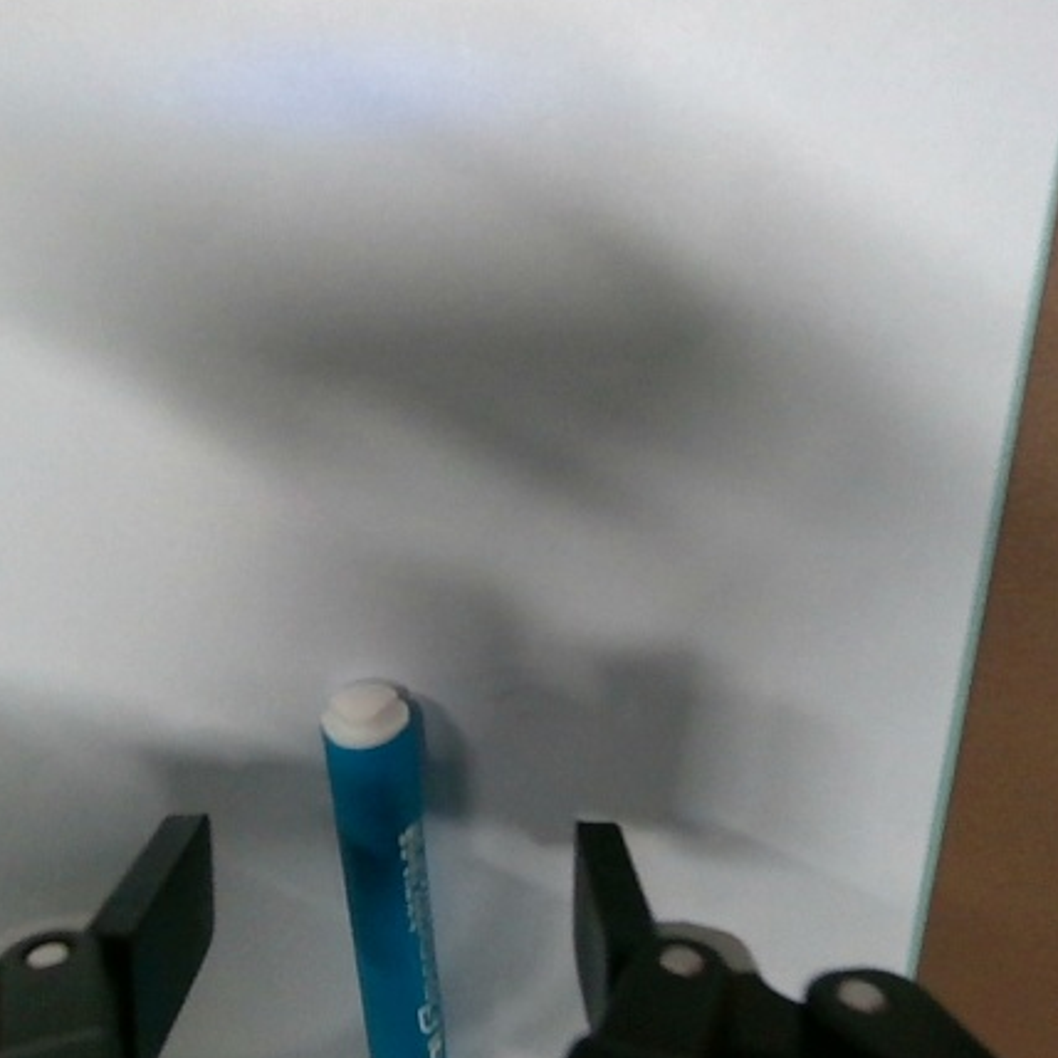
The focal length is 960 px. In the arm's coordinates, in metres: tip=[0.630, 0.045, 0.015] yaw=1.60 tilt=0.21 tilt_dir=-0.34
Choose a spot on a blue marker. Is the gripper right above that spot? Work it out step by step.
Blue marker: at (386, 891)
Going straight down, the gripper lands at: (398, 863)
Offset right in the picture ≈ -0.002 m
Offset up in the picture ≈ -0.006 m
Picture right, in the arm's axes = (cos(yaw), sin(yaw)) = (cos(1.60), sin(1.60)) = (-0.029, 1.000)
Picture up, in the arm's axes = (-sin(yaw), cos(yaw)) = (-1.000, -0.029)
Move = offset right · picture right + offset up · picture up = -0.002 · (-0.029, 1.000) + (-0.006) · (-1.000, -0.029) = (0.006, -0.002) m
New position = tip + move = (0.630, 0.045) + (0.006, -0.002) = (0.636, 0.043) m
Distance to move = √(0.006² + (-0.002)²) = 0.006 m
Lined up (within 0.02 m)? 0.006 < 0.02, so yes
